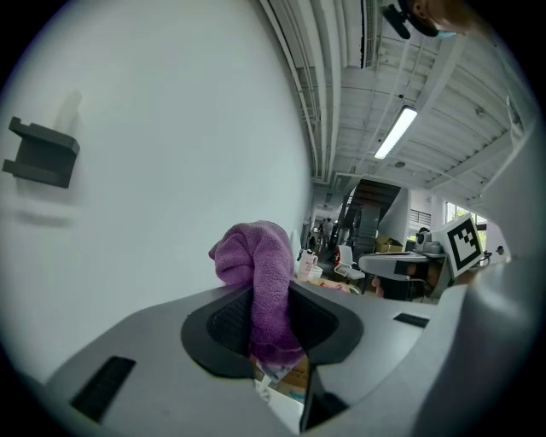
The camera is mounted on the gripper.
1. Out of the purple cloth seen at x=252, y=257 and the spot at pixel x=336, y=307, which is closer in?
the spot at pixel x=336, y=307
